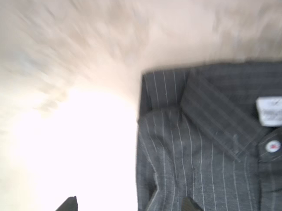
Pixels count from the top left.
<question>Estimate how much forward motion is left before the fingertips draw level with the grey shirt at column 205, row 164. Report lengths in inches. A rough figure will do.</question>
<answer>3</answer>
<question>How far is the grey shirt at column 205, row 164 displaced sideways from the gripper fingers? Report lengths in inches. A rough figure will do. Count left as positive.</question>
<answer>-4</answer>
